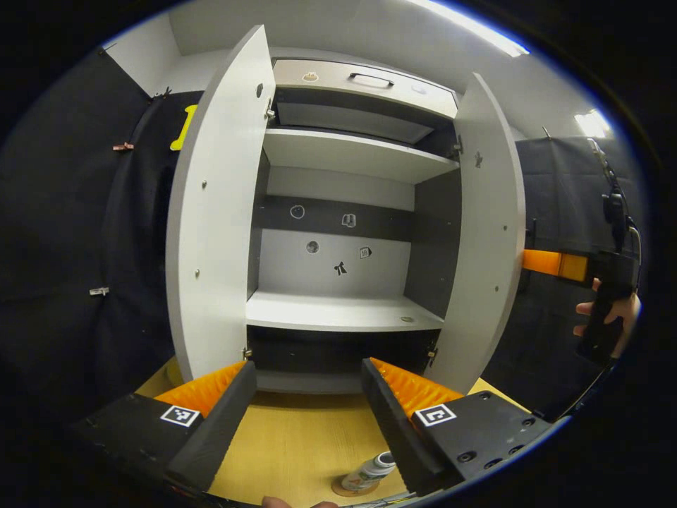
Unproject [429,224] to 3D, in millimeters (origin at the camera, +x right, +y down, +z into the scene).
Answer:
(283, -105, 656)

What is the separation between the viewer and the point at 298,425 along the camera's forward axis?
412 mm

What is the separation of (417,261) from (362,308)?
26.6cm

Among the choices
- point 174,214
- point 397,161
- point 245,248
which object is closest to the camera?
point 174,214

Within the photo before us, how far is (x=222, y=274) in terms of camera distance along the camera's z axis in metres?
0.262

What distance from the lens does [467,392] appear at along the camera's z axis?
32.6 centimetres

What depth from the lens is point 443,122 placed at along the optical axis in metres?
0.498

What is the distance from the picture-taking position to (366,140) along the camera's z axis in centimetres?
46.3

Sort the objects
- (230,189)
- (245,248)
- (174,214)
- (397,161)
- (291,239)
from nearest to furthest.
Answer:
(174,214) < (230,189) < (245,248) < (397,161) < (291,239)

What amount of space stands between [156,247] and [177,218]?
2.911 feet

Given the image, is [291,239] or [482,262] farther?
[291,239]

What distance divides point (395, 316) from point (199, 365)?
46.5 cm

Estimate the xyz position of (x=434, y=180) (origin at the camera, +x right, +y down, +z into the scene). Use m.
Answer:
(0.305, -0.258, 0.628)

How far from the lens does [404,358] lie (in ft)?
2.048

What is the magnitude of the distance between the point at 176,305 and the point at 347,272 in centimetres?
60.1

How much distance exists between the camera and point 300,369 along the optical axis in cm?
53.6

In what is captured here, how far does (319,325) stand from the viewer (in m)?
0.436

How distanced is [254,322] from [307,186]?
0.489 metres

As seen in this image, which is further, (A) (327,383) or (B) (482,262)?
(A) (327,383)

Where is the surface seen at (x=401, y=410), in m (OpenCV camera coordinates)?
(0.033, 0.083, 0.079)

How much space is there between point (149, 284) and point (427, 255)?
44.43 inches

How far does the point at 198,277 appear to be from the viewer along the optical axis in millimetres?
190

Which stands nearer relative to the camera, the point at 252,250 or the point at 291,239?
the point at 252,250
